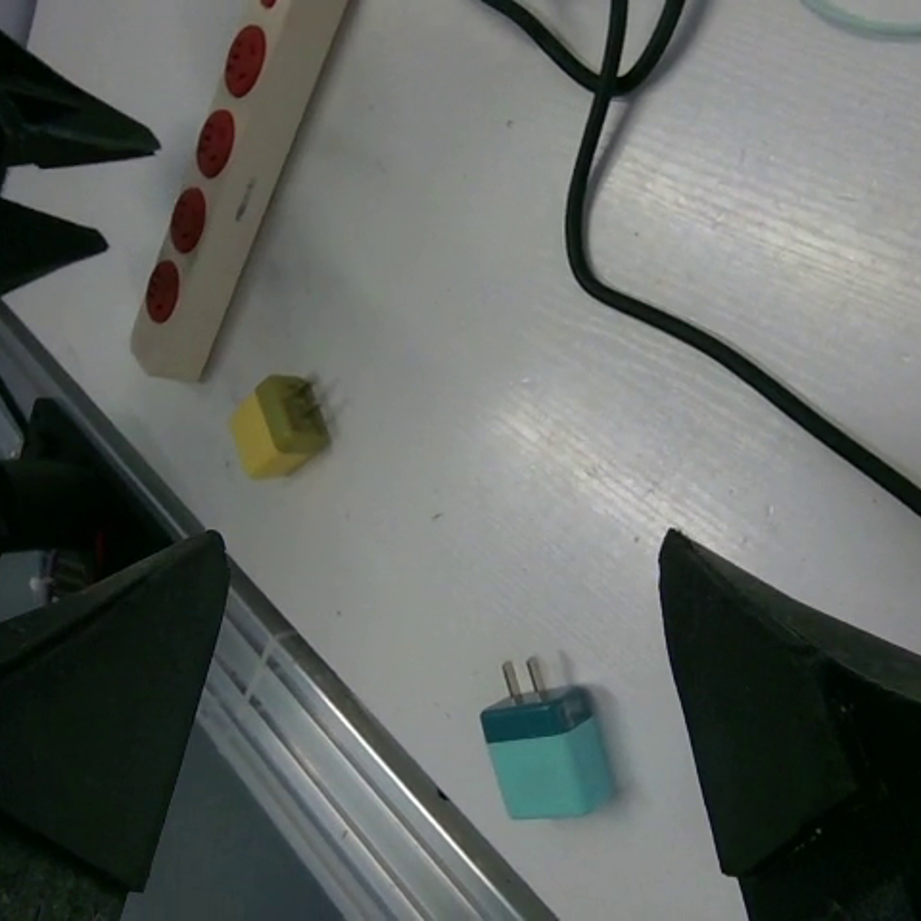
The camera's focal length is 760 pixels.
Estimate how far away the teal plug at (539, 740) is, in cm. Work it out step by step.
Real span ≈ 4.6 cm
Edges: (490, 754), (599, 724)
Apparent span = √((599 - 490)² + (754 - 724)²) = 113 px
Distance from the camera = focal length × real span / apparent span = 760 × 4.6 / 113 = 30.9 cm
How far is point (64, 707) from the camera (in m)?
0.092
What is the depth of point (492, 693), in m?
0.338
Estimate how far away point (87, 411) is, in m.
0.551
